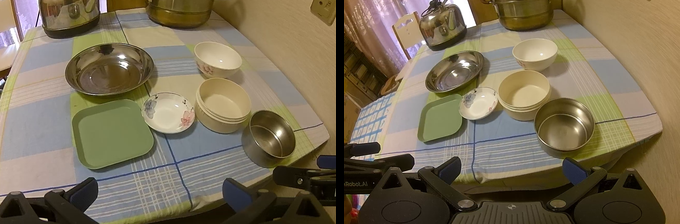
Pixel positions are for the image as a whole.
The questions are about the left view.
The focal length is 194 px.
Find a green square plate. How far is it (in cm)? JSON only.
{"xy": [112, 134], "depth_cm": 35.6}
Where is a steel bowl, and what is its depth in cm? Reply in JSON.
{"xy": [268, 138], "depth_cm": 37.5}
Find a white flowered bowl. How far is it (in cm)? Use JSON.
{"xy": [217, 60], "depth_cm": 46.7}
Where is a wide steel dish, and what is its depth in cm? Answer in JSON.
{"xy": [109, 69], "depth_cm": 45.9}
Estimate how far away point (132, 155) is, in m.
0.331
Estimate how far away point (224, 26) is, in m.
0.682
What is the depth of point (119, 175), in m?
0.312
